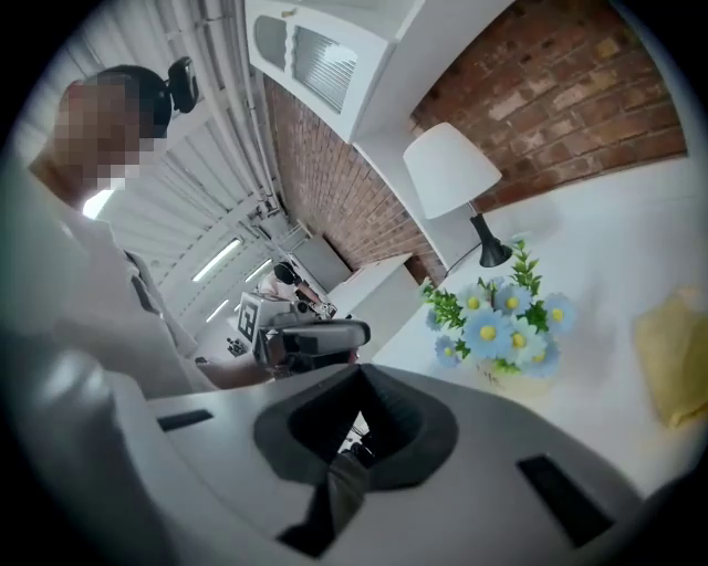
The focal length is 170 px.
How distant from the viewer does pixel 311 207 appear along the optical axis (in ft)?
6.688

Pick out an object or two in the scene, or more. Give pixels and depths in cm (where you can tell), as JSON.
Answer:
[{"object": "white lamp", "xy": [453, 176], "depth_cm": 28.1}, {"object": "crumpled yellow cloth", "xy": [675, 359]}]

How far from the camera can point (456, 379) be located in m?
0.231

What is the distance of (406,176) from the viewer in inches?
17.36

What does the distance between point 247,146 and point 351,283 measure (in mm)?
1817

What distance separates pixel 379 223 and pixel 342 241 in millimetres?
957

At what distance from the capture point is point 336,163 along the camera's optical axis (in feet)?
3.347

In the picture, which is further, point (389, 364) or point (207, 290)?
point (207, 290)

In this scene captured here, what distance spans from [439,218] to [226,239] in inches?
151.05

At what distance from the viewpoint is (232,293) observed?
3.490 m

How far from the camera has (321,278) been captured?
2.366m

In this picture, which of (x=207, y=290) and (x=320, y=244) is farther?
(x=207, y=290)

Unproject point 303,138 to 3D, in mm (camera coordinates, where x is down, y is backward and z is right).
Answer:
(-1128, -1046, -434)

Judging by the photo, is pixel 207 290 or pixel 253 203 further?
pixel 207 290

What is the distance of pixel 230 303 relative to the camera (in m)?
3.463

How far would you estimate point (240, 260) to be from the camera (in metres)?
3.568

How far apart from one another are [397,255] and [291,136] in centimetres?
140.2

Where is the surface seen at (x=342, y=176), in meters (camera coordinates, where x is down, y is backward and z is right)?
(-0.762, -1.089, -0.118)
